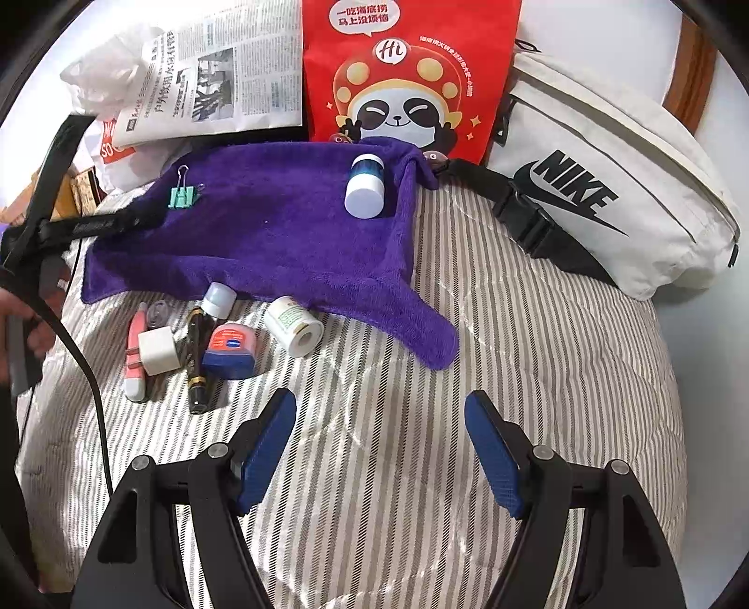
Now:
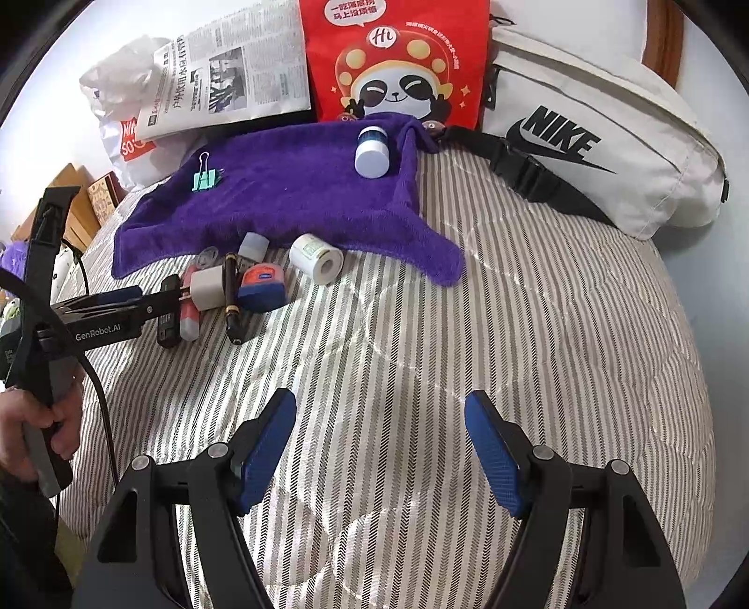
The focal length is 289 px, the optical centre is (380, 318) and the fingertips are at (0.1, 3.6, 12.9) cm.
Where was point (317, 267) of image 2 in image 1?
[293, 342]
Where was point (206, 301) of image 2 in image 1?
[158, 365]
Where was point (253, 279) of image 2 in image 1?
[221, 346]
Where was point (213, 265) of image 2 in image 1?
[164, 325]
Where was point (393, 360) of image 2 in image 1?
[373, 452]
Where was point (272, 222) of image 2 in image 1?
[245, 276]
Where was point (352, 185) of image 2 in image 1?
[340, 225]
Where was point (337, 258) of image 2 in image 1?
[317, 330]
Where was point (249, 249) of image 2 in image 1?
[218, 304]
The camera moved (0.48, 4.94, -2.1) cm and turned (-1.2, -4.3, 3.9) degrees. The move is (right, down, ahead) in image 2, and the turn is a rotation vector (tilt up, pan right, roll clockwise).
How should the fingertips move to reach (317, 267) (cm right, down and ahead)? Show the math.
Match in image 1: (293, 342)
Lens distortion: small
Without the rotation = (293, 342) rotated by (1.2, 4.3, -3.9) degrees = (318, 341)
Shift in y = 341 - 267 = 74 px
Pixels from centre = 341 - 318 = 23 px
Depth = (focal length * move down - pixels from centre * move ahead) / shift = (289 * 4.94 - 23 * (-2.1)) / 74 = (1427.66 - (-48.3)) / 74 = 1475.96 / 74 = 19.9 cm
Right of the camera ~ -4.5 cm
Down from the camera ~ -3.6 cm
Offset = (right, down, depth) - fingertips = (-4.5, -3.6, 19.9) - (0.1, 3.6, 12.9) = (-4.6, -7.2, 7.0) cm
Between the fingers? no
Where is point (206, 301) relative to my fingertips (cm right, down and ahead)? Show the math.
Match in image 1: (158, 365)
Lens distortion: too large to triangulate
Depth by eye ~ 19.6 cm
Right of the camera ~ -13.6 cm
Down from the camera ~ -1.3 cm
Offset = (right, down, depth) - fingertips = (-13.6, -1.3, 19.6) - (0.1, 3.6, 12.9) = (-13.7, -4.9, 6.7) cm
Between the fingers? no
